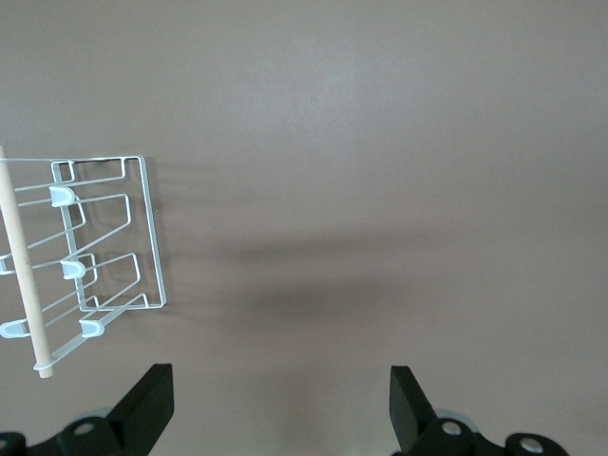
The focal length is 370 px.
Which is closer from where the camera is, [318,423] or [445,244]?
[445,244]

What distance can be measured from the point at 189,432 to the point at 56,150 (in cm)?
49.6

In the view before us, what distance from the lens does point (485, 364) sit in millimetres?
570

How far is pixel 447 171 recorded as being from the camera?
0.512 metres

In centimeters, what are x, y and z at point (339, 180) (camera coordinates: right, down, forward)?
(4.6, -7.2, 52.2)

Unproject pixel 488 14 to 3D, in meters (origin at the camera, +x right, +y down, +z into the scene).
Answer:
(0.234, -0.280, 0.469)

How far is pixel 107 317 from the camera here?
0.529 metres

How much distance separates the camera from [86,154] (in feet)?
1.737

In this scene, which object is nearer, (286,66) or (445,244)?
(286,66)

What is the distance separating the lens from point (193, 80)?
50.2 cm

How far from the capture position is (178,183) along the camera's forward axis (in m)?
0.533

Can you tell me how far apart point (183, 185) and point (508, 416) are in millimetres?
624

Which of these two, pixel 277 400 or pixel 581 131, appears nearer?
pixel 581 131

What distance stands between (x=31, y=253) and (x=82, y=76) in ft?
0.914

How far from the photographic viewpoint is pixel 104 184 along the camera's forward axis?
21.14 inches

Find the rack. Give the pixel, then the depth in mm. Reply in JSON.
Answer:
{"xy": [23, 271], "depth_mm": 383}

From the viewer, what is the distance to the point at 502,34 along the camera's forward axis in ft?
1.553

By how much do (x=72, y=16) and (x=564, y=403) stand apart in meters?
0.920
